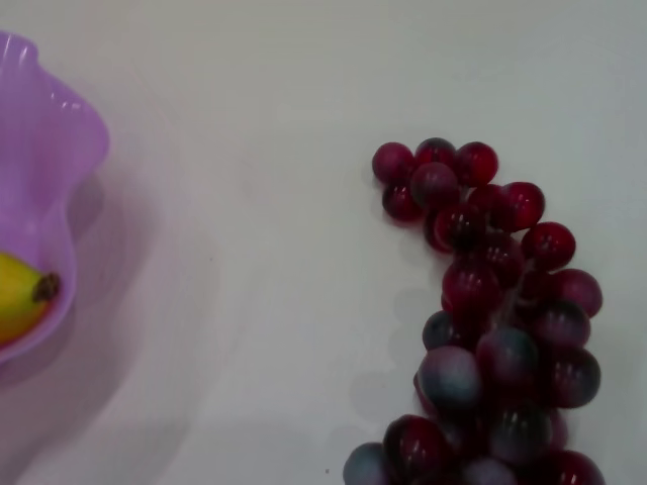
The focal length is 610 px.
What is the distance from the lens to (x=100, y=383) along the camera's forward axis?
278mm

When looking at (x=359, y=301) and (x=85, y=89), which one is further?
(x=85, y=89)

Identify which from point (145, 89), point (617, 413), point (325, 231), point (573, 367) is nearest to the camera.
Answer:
point (573, 367)

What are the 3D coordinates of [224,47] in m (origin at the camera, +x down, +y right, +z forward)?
(-0.116, -0.063, 0.366)

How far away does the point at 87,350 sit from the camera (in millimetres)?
285

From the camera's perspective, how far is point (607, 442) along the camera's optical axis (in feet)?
0.88

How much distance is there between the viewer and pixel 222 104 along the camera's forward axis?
1.139ft

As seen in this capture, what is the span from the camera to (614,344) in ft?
0.94

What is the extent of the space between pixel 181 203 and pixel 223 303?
61 mm

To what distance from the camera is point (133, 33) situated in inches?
14.61

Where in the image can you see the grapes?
(495, 323)

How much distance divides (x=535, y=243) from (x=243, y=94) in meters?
0.18

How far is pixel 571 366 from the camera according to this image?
0.24 m

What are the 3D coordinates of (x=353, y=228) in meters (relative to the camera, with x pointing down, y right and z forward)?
(-0.008, 0.012, 0.312)

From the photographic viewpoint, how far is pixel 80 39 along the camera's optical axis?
0.37 metres

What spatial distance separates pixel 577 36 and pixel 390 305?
0.21m

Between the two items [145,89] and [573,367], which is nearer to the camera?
[573,367]

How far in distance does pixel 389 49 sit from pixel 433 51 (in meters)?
0.03
